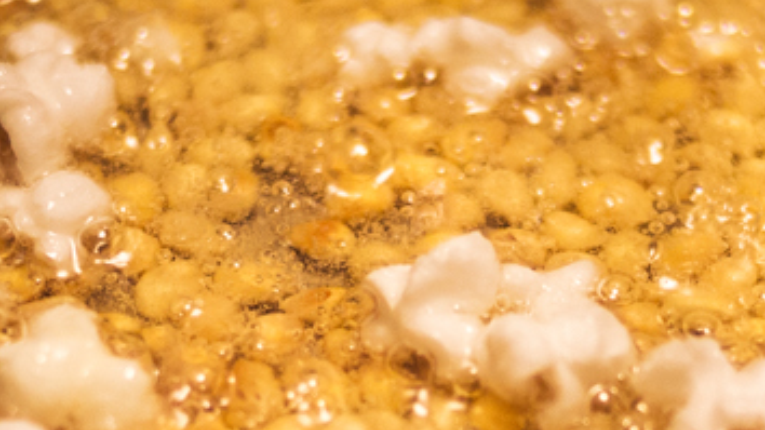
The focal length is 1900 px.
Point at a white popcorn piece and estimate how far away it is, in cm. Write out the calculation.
Location: (511, 340)
Edge pixels: (366, 284), (632, 364)
Apparent span = sqrt((632 - 366)**2 + (364 - 284)**2) = 278 px
True span ~ 2.8 cm
Depth = focal length * true span / apparent span = 1900 * 2.8 / 278 = 19.1 cm
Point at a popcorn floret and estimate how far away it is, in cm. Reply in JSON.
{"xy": [740, 400], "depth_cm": 18.0}
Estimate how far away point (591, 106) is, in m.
0.21
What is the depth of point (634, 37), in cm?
22.0
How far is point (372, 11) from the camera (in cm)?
22.4
